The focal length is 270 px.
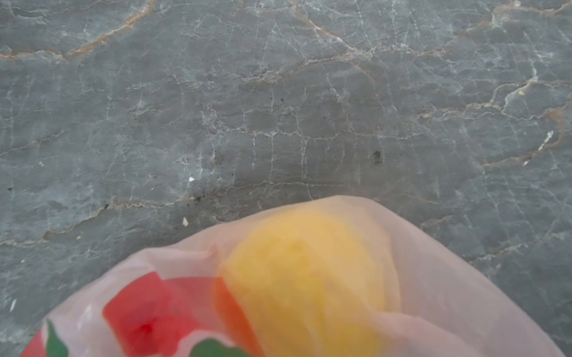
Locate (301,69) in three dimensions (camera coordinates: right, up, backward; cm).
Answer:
(1.1, 7.0, -19.1)

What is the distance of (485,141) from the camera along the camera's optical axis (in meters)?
0.166

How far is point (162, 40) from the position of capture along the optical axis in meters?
0.204

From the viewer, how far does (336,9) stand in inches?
8.26

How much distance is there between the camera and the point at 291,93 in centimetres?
18.4

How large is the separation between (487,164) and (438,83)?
0.062 m

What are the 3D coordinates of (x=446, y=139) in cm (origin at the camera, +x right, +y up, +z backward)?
(10.3, 2.3, -16.8)

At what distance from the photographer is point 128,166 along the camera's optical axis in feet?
0.555

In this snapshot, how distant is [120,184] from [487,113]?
0.774 ft

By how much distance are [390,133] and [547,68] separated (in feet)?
0.418

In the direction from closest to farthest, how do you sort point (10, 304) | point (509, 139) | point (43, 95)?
1. point (10, 304)
2. point (509, 139)
3. point (43, 95)

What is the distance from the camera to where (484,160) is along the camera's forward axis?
0.531 ft

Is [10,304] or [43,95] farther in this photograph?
[43,95]

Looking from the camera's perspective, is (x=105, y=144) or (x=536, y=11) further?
(x=536, y=11)

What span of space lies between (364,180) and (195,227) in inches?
4.00

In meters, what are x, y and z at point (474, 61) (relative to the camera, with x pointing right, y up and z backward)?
(0.134, 0.077, -0.189)

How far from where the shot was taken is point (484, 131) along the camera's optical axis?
6.65 inches

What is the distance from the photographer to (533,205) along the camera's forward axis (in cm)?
15.0

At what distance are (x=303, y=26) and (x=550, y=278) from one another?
0.215 meters

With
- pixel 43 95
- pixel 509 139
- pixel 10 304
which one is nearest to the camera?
pixel 10 304

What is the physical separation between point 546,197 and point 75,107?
299 millimetres

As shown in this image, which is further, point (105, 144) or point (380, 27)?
point (380, 27)

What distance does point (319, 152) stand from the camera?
168mm
